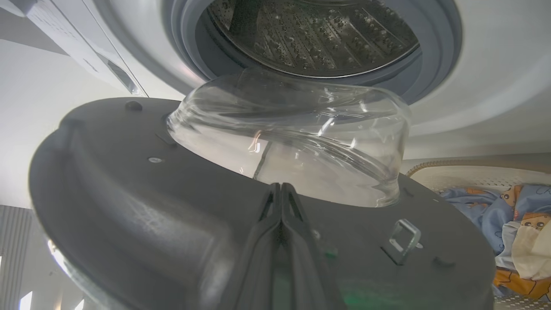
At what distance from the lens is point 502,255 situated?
0.337 metres

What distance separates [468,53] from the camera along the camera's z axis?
0.193 metres

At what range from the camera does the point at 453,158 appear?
45.0 centimetres

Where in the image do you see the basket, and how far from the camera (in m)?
(473,174), 0.374 m

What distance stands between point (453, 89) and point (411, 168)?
42.1 centimetres

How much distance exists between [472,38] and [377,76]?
0.660 ft

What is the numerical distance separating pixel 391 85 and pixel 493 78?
0.148m

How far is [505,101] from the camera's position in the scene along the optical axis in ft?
0.763

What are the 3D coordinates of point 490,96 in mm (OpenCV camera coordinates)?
(252, -88, 235)

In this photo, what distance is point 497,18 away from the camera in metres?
0.145

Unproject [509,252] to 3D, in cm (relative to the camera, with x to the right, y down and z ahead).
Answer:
(39.2, 13.4, 33.1)

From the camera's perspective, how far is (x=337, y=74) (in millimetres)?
398

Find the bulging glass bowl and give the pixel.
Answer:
[292, 137]

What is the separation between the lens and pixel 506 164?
0.323 metres

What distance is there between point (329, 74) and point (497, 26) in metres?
0.264

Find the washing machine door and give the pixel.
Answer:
[128, 193]

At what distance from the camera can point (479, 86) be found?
0.745 feet
